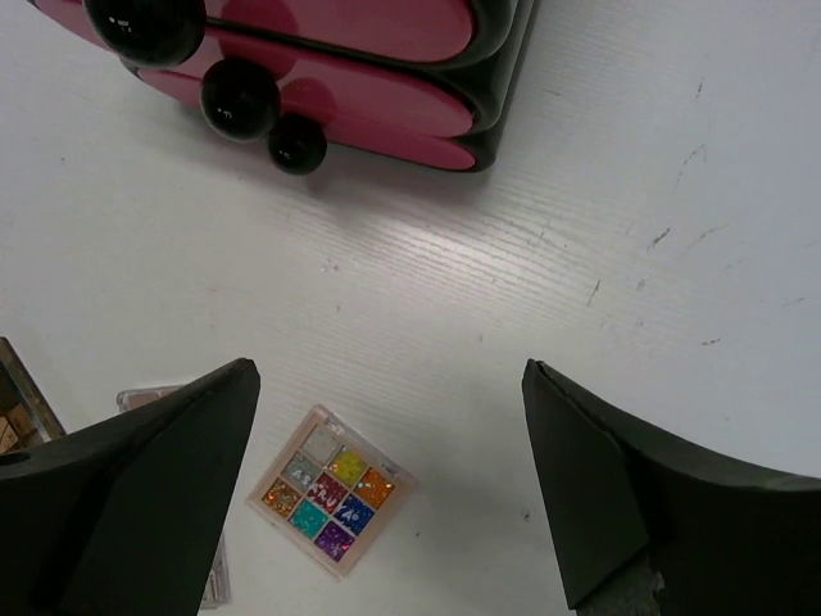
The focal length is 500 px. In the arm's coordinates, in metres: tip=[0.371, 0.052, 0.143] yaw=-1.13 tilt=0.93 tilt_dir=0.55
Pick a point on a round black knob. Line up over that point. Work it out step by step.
Round black knob: pixel (152, 32)
Going straight down, the gripper lands at: (430, 354)
Error right in the image ≈ -0.061 m
Error up in the image ≈ 0.091 m
Image right, in the arm's axes = (cos(yaw), sin(yaw)) = (cos(-1.13), sin(-1.13)) = (0.427, -0.904)
Image up, in the arm's axes = (-sin(yaw), cos(yaw)) = (0.904, 0.427)
Move = error right × image right + error up × image up = -0.061 × (0.427, -0.904) + 0.091 × (0.904, 0.427) = (0.056, 0.094) m
New position = tip + move = (0.371, 0.052) + (0.056, 0.094) = (0.427, 0.146) m
Length of the move = √(0.056² + 0.094²) = 0.109 m
Lined up to begin with (within 0.02 m)? 0.109 ≥ 0.02, so no
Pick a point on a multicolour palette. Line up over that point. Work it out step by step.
Multicolour palette: pixel (331, 490)
Going straight down, the gripper lands at: (430, 354)
Error right in the image ≈ -0.055 m
Error up in the image ≈ -0.077 m
Image right, in the arm's axes = (cos(yaw), sin(yaw)) = (cos(-1.13), sin(-1.13)) = (0.427, -0.904)
Image up, in the arm's axes = (-sin(yaw), cos(yaw)) = (0.904, 0.427)
Move = error right × image right + error up × image up = -0.055 × (0.427, -0.904) + (-0.077) × (0.904, 0.427) = (-0.093, 0.017) m
New position = tip + move = (0.371, 0.052) + (-0.093, 0.017) = (0.278, 0.069) m
Length of the move = √((-0.093)² + 0.017²) = 0.095 m
Lined up to begin with (within 0.02 m)? 0.095 ≥ 0.02, so no
